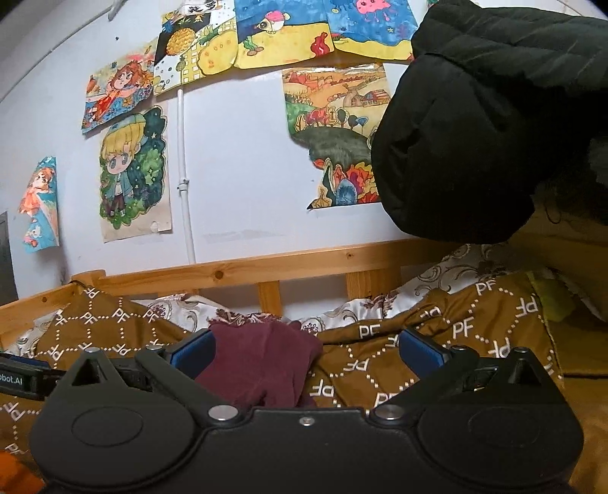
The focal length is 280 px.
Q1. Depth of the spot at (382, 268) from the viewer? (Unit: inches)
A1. I'd say 23.1 inches.

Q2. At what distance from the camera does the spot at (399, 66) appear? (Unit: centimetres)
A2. Its depth is about 58.0 centimetres.

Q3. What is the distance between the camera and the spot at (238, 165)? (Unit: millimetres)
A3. I'd estimate 642 millimetres.

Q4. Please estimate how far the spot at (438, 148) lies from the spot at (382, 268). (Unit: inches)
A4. Somewhere around 12.8 inches.

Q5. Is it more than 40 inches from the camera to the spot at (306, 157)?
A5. no

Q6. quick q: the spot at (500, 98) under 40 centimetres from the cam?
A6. yes

